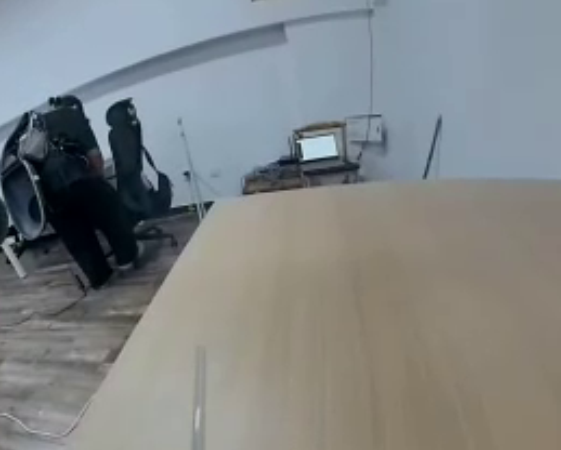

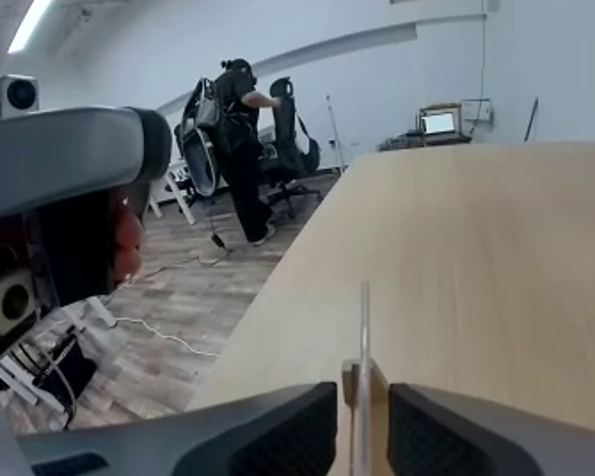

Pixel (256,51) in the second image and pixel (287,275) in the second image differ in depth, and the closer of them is pixel (287,275) in the second image.
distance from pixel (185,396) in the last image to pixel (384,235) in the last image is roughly 1.32 metres
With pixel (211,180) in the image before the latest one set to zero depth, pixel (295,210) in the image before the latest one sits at -2.38 metres.
